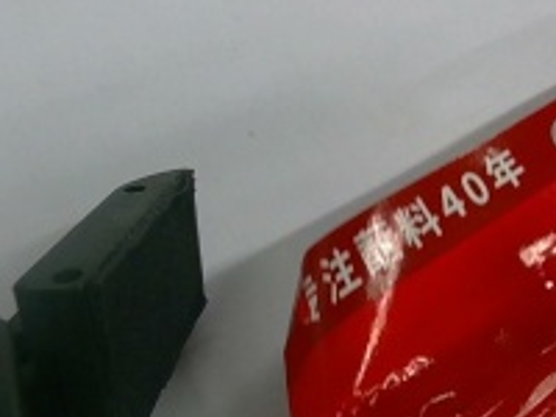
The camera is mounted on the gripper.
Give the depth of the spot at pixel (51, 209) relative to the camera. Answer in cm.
around 11.1cm

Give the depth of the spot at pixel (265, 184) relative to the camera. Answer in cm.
around 11.7cm

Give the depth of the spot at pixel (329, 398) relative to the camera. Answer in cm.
around 8.8cm

